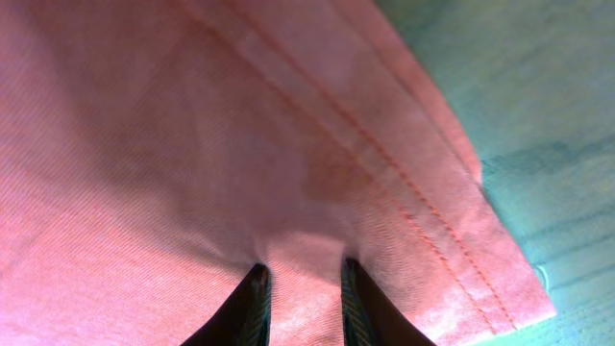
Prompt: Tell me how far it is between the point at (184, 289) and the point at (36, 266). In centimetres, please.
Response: 4.2 centimetres.

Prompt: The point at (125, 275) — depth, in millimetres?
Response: 93 millimetres.

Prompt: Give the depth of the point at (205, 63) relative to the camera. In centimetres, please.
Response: 6.4 centimetres.

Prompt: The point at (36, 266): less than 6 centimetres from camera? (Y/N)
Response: N.

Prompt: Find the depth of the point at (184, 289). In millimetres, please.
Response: 98 millimetres.

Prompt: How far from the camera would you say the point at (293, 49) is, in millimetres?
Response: 63 millimetres.

